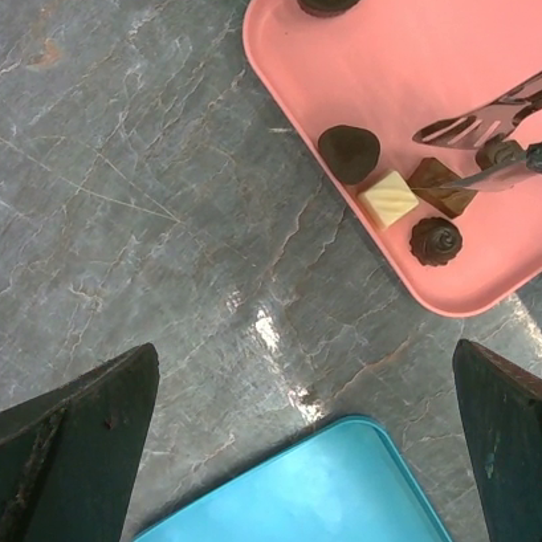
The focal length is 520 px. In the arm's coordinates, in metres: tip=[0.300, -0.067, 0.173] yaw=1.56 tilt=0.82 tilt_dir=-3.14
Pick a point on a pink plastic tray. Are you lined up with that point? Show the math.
Pink plastic tray: at (437, 41)
Going straight down, the gripper lands at: (312, 303)
Error right in the image ≈ 0.073 m
Error up in the image ≈ 0.151 m
Image right, in the arm's axes = (cos(yaw), sin(yaw)) = (cos(1.56), sin(1.56)) = (0.011, 1.000)
Image up, in the arm's axes = (-sin(yaw), cos(yaw)) = (-1.000, 0.011)
Move = error right * image right + error up * image up = 0.073 * (0.011, 1.000) + 0.151 * (-1.000, 0.011) = (-0.150, 0.075) m
Goal = tip + move = (0.300, -0.067) + (-0.150, 0.075) = (0.150, 0.008) m
Distance to move = sqrt((-0.150)^2 + 0.075^2) = 0.168 m
Lined up (within 0.02 m)? 0.168 >= 0.02, so no
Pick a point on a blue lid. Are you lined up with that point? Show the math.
Blue lid: at (331, 525)
Going straight down, the gripper lands at: (312, 303)
Error right in the image ≈ 0.012 m
Error up in the image ≈ -0.140 m
Image right, in the arm's axes = (cos(yaw), sin(yaw)) = (cos(1.56), sin(1.56)) = (0.011, 1.000)
Image up, in the arm's axes = (-sin(yaw), cos(yaw)) = (-1.000, 0.011)
Move = error right * image right + error up * image up = 0.012 * (0.011, 1.000) + (-0.140) * (-1.000, 0.011) = (0.140, 0.010) m
Goal = tip + move = (0.300, -0.067) + (0.140, 0.010) = (0.440, -0.057) m
Distance to move = sqrt(0.140^2 + 0.010^2) = 0.140 m
Lined up (within 0.02 m)? 0.140 >= 0.02, so no
